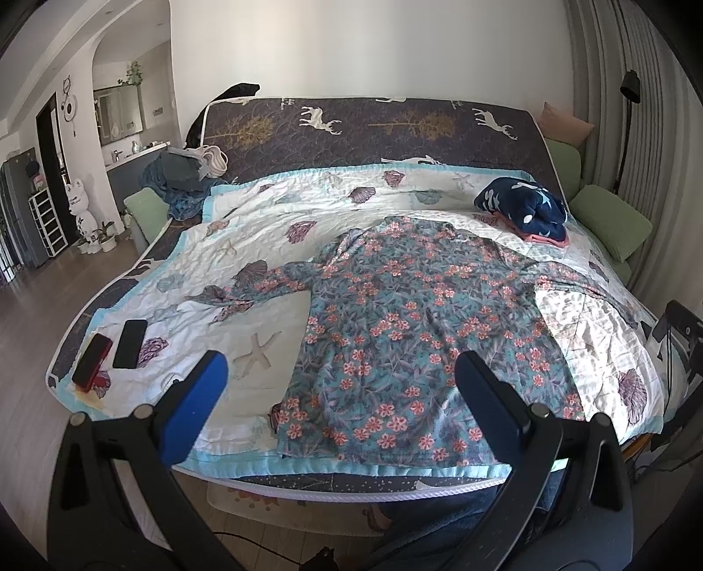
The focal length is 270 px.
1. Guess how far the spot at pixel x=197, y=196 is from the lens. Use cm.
About 102.7 centimeters
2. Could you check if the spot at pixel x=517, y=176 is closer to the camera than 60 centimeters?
No
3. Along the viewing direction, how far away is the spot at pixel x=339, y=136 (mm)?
About 1176 millimeters
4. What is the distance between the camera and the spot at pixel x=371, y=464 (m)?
About 0.223 meters
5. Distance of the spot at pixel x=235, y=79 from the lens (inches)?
About 47.6 inches
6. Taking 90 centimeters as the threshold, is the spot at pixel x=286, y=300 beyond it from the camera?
No
